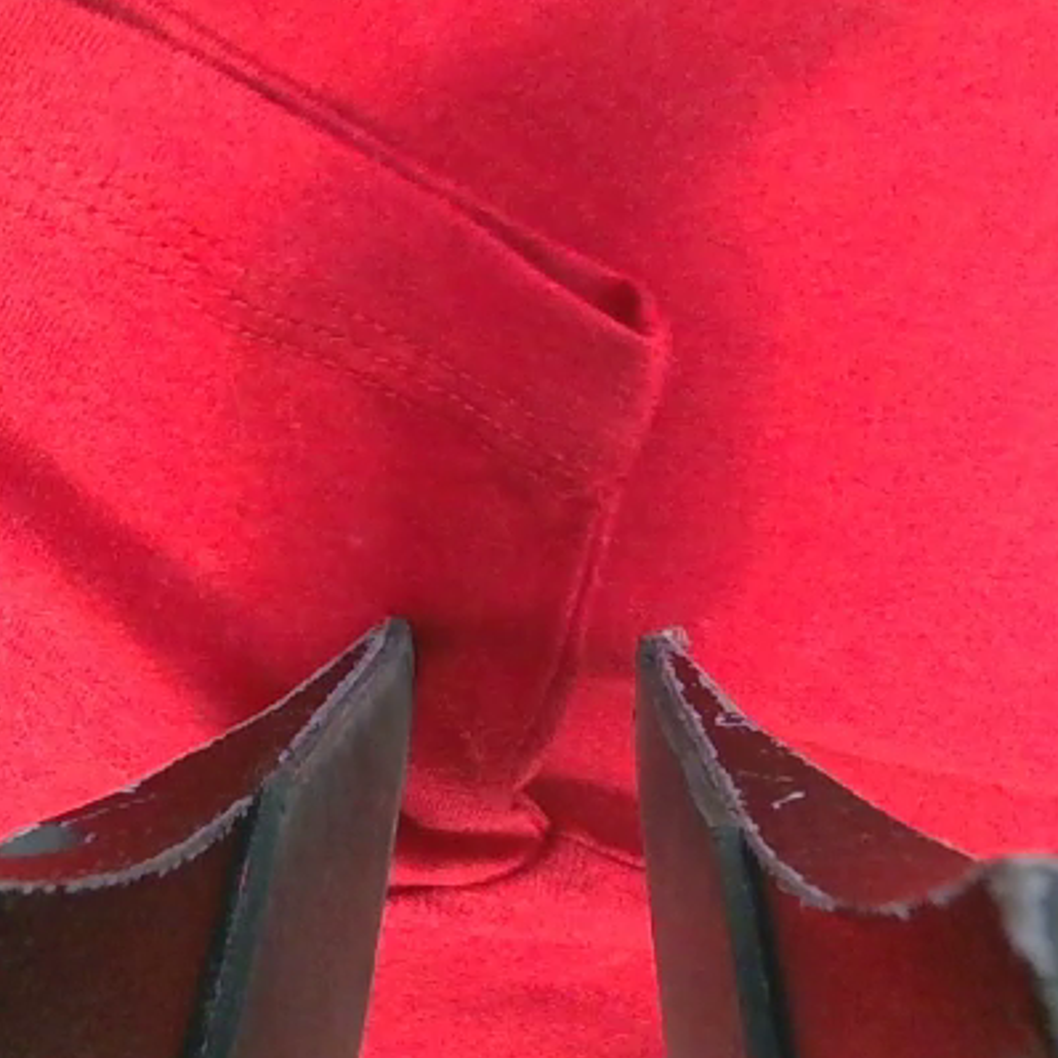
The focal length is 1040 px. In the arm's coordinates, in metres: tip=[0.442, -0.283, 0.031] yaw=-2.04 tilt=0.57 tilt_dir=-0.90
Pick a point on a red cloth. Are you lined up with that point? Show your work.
Red cloth: pixel (913, 365)
Where the gripper would land: (512, 635)
Offset right in the image ≈ 0.062 m
Offset up in the image ≈ 0.036 m
Image right, in the arm's axes = (cos(yaw), sin(yaw)) = (cos(-2.04), sin(-2.04)) = (-0.452, -0.892)
Image up, in the arm's axes = (-sin(yaw), cos(yaw)) = (0.892, -0.452)
Move = offset right * image right + offset up * image up = 0.062 * (-0.452, -0.892) + 0.036 * (0.892, -0.452) = (0.004, -0.072) m
New position = tip + move = (0.442, -0.283) + (0.004, -0.072) = (0.446, -0.355) m
Length of the move = sqrt(0.004^2 + (-0.072)^2) = 0.072 m
Lined up (within 0.02 m)? 0.072 >= 0.02, so no
